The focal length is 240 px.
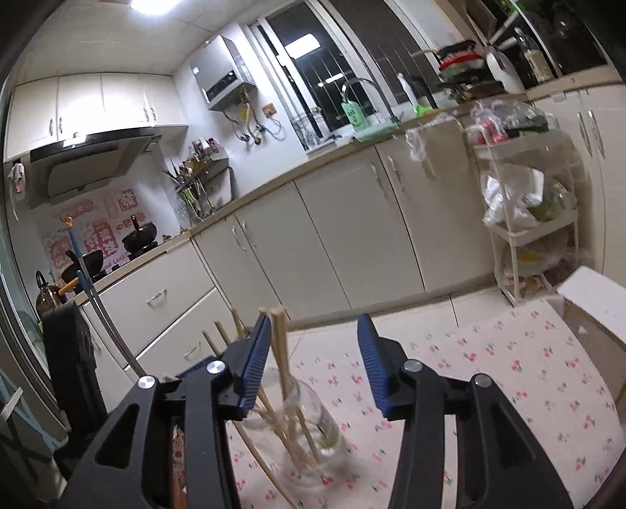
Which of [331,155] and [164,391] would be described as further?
[331,155]

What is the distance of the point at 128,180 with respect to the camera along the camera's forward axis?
1.406 meters

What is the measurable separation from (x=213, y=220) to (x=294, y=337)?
0.780 metres

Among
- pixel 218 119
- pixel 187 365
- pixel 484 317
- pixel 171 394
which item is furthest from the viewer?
pixel 218 119

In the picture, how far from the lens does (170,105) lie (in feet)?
4.632

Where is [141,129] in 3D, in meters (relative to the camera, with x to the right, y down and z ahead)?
(-1.130, -0.868, 1.085)

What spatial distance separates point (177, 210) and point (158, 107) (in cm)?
90.9

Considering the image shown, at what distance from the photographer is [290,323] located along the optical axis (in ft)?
4.449

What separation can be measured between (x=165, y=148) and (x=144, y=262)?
48.66 inches

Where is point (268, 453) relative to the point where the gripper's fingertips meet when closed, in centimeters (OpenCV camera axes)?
(-6.0, 20.6, 10.2)

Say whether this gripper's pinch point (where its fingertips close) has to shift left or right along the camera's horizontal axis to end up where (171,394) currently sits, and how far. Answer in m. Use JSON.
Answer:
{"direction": "left", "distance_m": 0.055}

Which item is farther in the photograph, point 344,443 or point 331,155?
point 331,155

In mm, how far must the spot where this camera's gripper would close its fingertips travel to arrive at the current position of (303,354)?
1068

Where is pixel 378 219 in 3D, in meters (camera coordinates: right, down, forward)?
(0.259, -0.173, 0.946)

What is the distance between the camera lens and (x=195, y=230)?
4.192 ft

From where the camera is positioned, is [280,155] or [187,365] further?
[280,155]

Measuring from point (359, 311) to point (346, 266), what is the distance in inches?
10.16

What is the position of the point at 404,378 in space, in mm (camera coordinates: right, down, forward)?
(32, 41, 74)

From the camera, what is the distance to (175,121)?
146.3 cm

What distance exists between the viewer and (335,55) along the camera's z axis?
3.913ft

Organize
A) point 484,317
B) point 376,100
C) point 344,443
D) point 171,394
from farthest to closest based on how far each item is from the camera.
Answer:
point 376,100, point 484,317, point 344,443, point 171,394

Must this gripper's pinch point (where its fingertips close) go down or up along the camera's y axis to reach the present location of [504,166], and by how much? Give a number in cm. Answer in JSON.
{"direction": "up", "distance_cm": 32.5}

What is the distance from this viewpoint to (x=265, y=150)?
1.508 metres

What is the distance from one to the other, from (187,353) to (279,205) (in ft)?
2.934

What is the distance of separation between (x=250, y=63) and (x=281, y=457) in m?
2.001

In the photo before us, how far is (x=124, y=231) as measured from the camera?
4.394ft

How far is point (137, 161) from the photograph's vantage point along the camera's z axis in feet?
4.879
